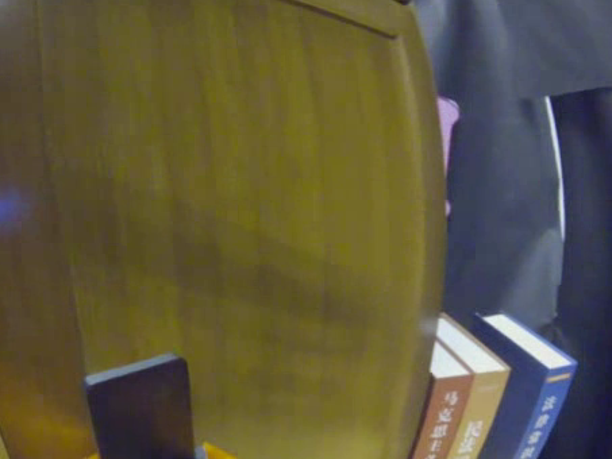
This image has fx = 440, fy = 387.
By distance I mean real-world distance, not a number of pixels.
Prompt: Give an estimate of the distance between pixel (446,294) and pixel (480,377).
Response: 66.2 centimeters

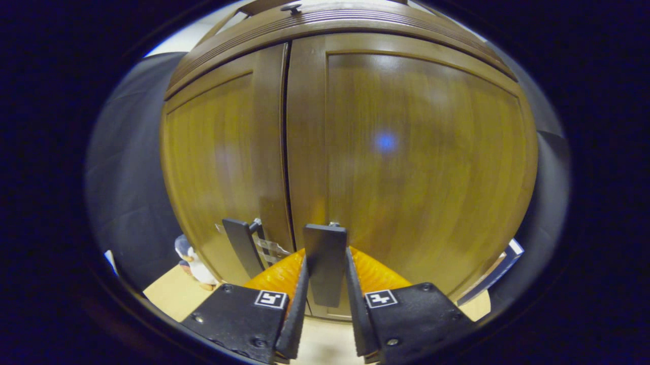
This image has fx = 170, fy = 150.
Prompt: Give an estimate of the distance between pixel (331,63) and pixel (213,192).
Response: 20.1 centimeters

